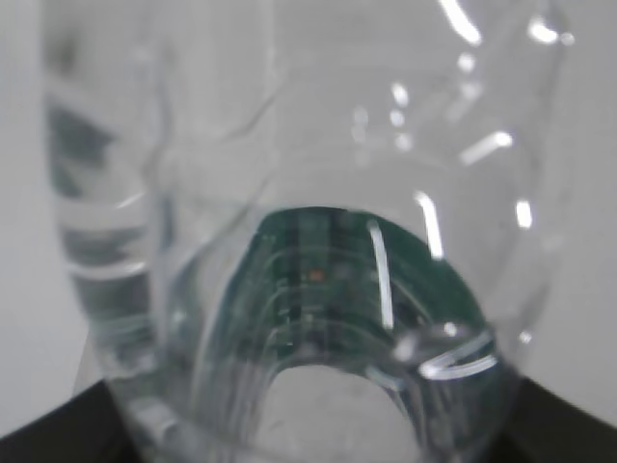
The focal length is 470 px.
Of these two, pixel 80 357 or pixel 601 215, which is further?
pixel 80 357

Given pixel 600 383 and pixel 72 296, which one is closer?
pixel 600 383

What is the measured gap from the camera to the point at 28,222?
1.084 ft

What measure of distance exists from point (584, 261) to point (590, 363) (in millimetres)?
63

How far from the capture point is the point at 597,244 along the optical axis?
0.307 m

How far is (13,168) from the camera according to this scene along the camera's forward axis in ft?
1.018

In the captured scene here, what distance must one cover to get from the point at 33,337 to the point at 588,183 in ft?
1.308

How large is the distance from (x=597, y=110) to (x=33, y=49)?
0.379 metres

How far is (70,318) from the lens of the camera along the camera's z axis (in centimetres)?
39.4

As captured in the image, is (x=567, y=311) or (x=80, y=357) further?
(x=80, y=357)

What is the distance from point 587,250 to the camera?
306 mm

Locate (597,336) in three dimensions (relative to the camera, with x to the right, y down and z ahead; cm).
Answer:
(18.1, 7.7, 30.1)

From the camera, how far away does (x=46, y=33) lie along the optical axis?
32.5 cm

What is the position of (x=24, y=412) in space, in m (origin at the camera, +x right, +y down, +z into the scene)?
(-0.205, 0.142, 0.342)

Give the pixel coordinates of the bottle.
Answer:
[289, 145]

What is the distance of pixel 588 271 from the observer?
1.000ft

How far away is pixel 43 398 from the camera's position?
0.365m

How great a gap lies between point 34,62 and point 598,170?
0.383 metres
